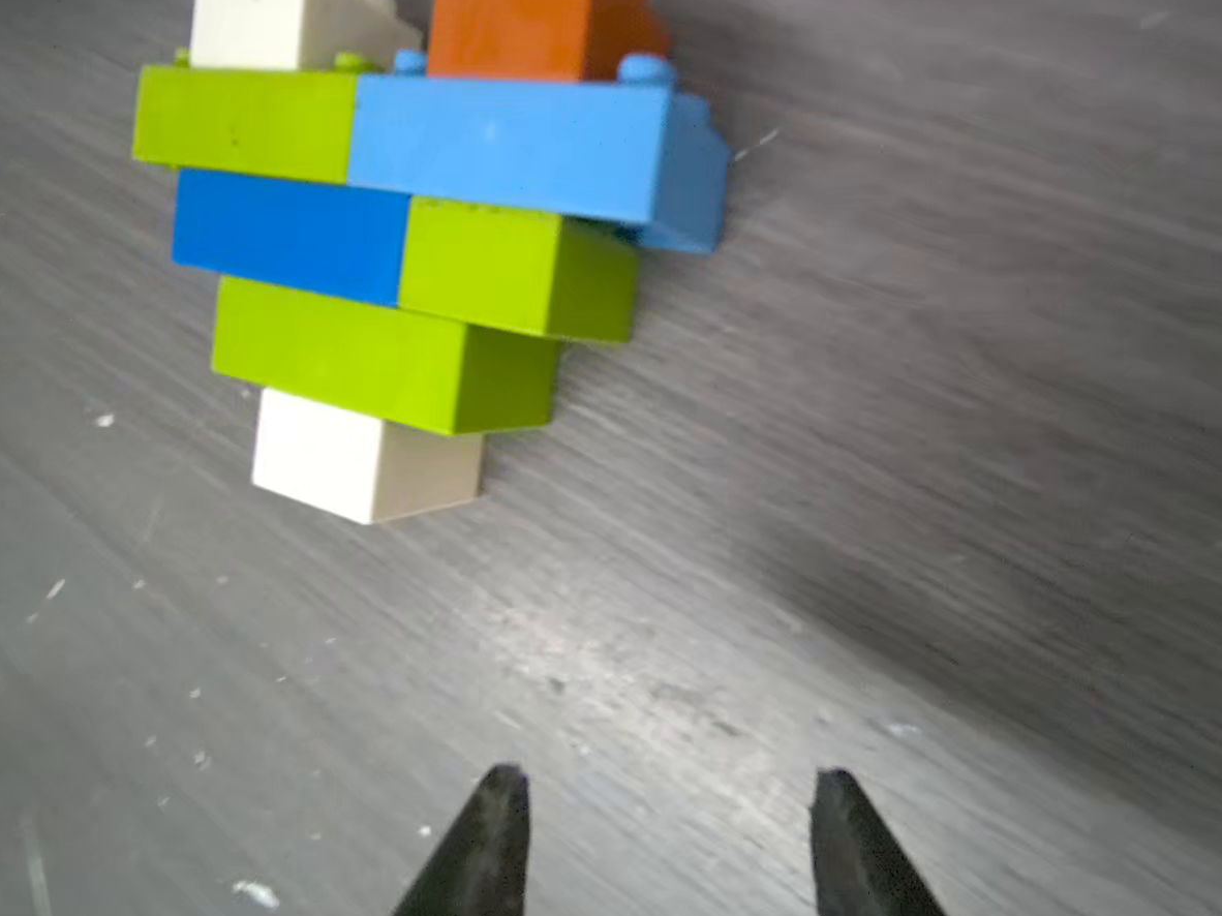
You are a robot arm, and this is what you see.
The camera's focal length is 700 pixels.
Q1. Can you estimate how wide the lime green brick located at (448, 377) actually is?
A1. 2 centimeters

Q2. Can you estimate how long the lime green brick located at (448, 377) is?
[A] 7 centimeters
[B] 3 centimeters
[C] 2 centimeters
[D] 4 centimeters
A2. [A]

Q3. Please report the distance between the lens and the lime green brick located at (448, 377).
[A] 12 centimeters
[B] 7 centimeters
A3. [A]

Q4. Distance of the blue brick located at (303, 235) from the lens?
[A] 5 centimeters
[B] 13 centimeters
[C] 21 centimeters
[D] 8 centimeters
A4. [B]

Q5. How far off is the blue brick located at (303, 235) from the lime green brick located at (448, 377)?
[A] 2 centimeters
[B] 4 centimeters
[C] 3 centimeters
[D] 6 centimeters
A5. [B]

